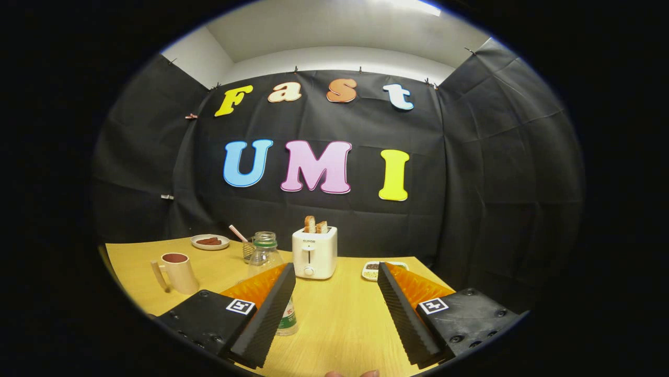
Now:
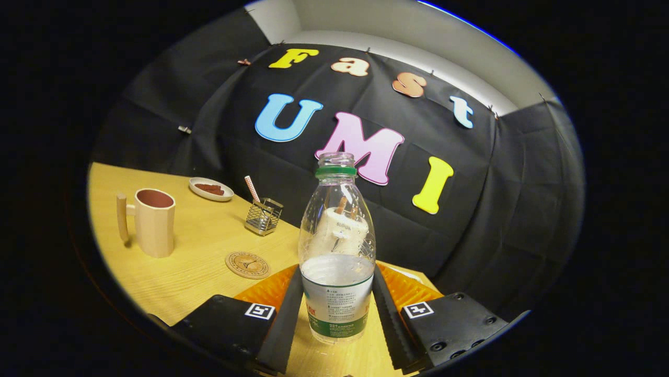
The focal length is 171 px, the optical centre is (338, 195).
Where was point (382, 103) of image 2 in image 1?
[323, 119]
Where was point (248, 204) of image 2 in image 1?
[242, 245]
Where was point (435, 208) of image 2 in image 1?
[403, 194]
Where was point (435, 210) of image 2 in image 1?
[404, 196]
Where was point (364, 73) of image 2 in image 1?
[298, 95]
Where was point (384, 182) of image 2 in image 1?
[347, 189]
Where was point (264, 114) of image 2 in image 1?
[228, 165]
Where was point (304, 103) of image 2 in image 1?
[256, 144]
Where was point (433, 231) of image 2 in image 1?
[410, 215]
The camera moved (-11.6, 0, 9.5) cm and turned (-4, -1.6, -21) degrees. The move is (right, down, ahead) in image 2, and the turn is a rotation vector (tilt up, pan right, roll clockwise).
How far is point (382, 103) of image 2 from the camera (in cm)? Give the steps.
Match in image 1: (323, 119)
Lens distortion: too large to triangulate
Estimated depth ≈ 76.1 cm
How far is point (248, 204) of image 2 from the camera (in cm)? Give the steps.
Match in image 1: (242, 245)
Lens distortion: too large to triangulate
Estimated depth ≈ 62.9 cm
